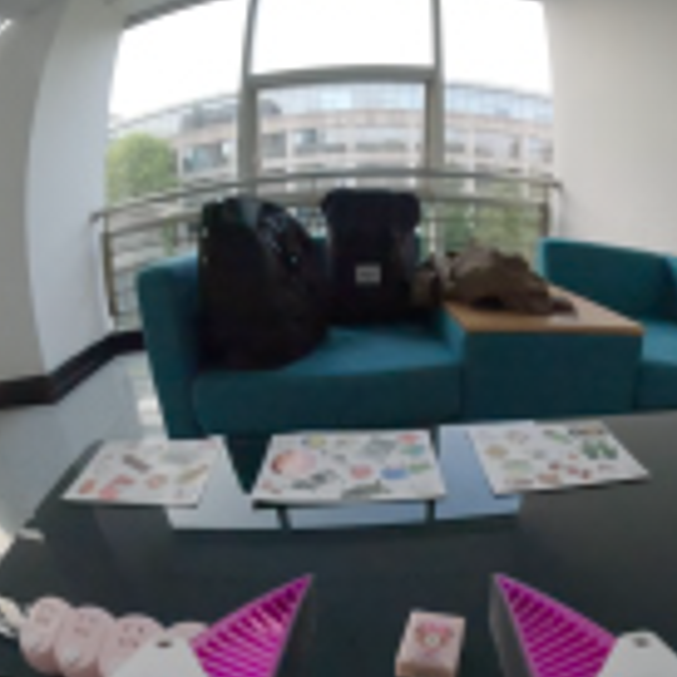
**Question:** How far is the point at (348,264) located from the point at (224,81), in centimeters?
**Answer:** Roughly 229.7 cm in a straight line.

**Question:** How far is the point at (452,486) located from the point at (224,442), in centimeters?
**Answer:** Roughly 31.1 cm in a straight line.

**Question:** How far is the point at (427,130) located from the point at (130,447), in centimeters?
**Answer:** Roughly 271.0 cm in a straight line.

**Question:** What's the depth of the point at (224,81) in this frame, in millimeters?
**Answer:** I'd say 2580 mm.

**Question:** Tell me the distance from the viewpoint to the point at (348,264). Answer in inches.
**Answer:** 48.8 in, roughly.

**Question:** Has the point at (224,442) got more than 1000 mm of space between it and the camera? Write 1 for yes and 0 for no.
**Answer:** 0

